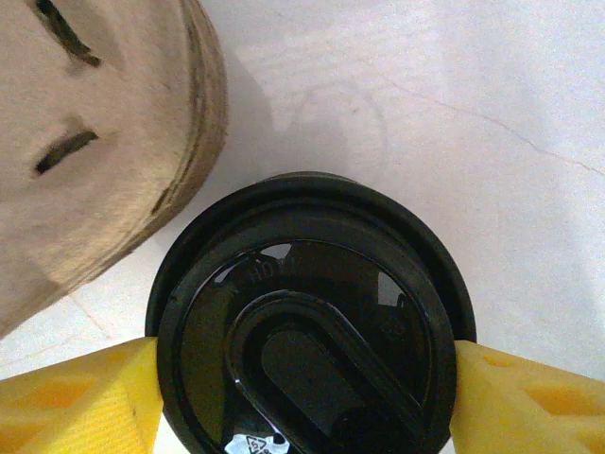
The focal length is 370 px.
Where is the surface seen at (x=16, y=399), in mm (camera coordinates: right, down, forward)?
(-50, 30, 64)

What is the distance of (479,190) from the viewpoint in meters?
0.140

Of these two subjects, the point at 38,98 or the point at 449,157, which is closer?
the point at 38,98

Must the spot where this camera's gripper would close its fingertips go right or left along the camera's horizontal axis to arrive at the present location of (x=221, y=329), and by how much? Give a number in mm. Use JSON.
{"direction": "left", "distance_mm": 20}

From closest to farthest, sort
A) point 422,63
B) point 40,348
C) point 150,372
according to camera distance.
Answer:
point 150,372, point 422,63, point 40,348

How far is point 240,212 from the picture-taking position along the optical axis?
0.095m

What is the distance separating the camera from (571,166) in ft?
0.451

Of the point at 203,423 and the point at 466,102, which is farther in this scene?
the point at 466,102

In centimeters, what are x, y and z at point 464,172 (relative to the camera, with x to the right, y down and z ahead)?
(6.1, -2.0, 13.9)

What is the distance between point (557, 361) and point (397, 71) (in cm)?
13.5

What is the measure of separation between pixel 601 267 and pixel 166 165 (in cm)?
16.5

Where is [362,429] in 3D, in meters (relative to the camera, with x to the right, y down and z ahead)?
(0.014, 0.046, 0.083)

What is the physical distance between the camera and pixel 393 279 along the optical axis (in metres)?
0.083

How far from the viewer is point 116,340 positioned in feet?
0.507

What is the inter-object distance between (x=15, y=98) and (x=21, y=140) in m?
0.011

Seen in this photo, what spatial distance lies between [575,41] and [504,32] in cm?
2.5

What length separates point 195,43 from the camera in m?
0.065

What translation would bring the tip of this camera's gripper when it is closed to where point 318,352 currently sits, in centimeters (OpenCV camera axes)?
(0.3, -0.6, -1.1)

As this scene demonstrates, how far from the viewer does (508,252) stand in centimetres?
14.4

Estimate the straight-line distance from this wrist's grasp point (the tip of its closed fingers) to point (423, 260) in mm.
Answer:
39

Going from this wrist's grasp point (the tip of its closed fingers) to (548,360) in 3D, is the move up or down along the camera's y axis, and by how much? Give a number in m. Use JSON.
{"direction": "down", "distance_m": 0.022}

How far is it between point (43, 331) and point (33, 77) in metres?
0.109

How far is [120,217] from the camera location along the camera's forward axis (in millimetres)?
63

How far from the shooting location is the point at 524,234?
0.143 metres

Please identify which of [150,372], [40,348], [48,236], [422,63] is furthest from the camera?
[40,348]

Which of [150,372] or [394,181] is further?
[394,181]

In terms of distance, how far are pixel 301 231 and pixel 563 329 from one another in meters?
0.134
